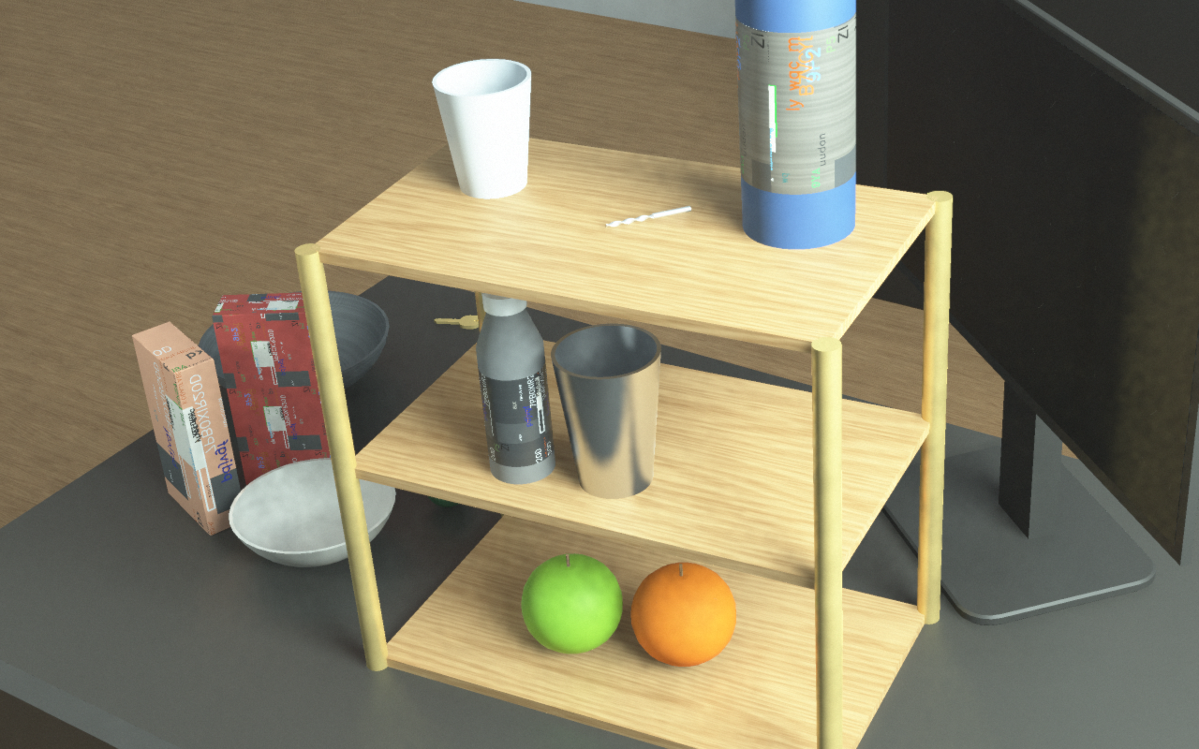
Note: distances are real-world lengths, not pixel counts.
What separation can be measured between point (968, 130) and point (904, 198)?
0.687 feet

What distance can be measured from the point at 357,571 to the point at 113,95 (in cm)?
390.3

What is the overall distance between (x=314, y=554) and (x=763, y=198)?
0.54m

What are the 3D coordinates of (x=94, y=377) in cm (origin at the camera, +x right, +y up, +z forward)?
(-101.4, -0.7, 367.9)

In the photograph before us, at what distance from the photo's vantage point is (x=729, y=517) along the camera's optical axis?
1261 millimetres

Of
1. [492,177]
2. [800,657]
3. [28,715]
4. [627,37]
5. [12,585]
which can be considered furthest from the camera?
[627,37]

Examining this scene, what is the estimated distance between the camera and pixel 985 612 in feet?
4.70

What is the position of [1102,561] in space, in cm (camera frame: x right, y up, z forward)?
(40.6, -15.1, 147.7)

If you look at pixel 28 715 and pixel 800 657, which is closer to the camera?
pixel 28 715

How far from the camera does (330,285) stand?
3954 millimetres

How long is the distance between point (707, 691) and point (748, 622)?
88 mm

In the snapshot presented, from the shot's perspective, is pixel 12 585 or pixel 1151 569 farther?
pixel 12 585

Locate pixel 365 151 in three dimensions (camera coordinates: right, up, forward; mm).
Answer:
(-581, 556, 4562)

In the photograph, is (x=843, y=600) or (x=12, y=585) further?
(x=12, y=585)

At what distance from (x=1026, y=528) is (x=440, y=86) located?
1.994ft

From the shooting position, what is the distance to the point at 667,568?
1.39 m

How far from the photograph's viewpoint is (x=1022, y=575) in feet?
4.82

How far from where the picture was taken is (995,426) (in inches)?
129.77

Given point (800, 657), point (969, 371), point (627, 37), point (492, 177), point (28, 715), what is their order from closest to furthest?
point (28, 715) < point (492, 177) < point (800, 657) < point (969, 371) < point (627, 37)

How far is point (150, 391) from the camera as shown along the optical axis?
1.61 meters

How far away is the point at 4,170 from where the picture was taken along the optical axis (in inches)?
181.73

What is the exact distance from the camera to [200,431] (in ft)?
5.13

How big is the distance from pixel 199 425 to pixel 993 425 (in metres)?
2.03
